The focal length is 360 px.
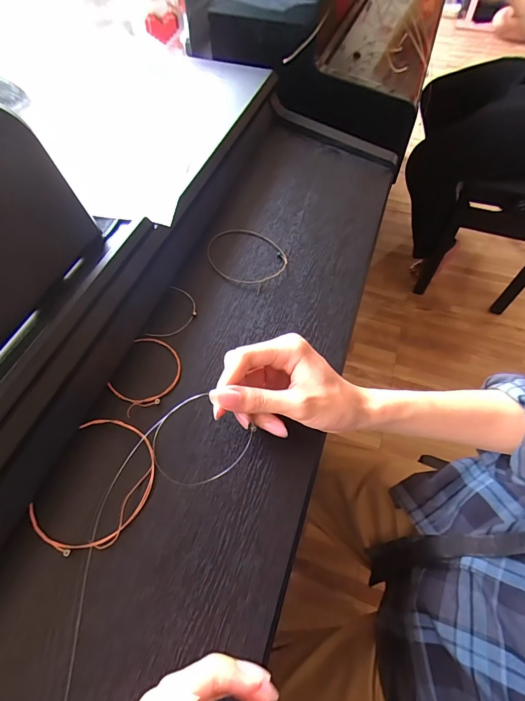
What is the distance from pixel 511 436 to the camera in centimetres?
32.5

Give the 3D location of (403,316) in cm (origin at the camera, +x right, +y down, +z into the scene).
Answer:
(50.4, -12.1, 130.4)

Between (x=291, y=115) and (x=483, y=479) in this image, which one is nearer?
(x=483, y=479)

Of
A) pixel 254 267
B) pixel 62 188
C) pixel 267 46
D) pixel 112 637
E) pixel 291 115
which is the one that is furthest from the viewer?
pixel 267 46

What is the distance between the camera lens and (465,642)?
330mm

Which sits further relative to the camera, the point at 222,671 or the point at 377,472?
the point at 377,472

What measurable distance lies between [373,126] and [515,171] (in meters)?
0.591

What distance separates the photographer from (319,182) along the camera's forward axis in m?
0.506

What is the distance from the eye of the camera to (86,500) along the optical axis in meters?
0.274

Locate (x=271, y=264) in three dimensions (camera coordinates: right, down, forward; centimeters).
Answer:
(1.0, -9.9, 41.7)

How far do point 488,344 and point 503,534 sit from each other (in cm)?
103.6

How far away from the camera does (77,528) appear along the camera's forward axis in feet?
0.865

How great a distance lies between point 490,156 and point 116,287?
105.7 cm

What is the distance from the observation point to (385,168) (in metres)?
0.554

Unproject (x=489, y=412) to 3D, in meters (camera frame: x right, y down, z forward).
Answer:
(0.199, 0.054, 0.319)

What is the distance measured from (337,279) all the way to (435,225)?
0.865m

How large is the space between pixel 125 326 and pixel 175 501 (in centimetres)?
16.2

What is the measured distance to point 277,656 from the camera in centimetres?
49.0

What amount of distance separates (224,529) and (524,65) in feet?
4.644

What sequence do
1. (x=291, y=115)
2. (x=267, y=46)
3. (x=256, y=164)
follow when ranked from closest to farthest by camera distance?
(x=256, y=164)
(x=291, y=115)
(x=267, y=46)

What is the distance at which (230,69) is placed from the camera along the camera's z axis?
0.542 meters

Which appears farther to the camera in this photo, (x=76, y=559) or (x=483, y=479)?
(x=483, y=479)

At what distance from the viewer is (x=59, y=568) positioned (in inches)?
10.02
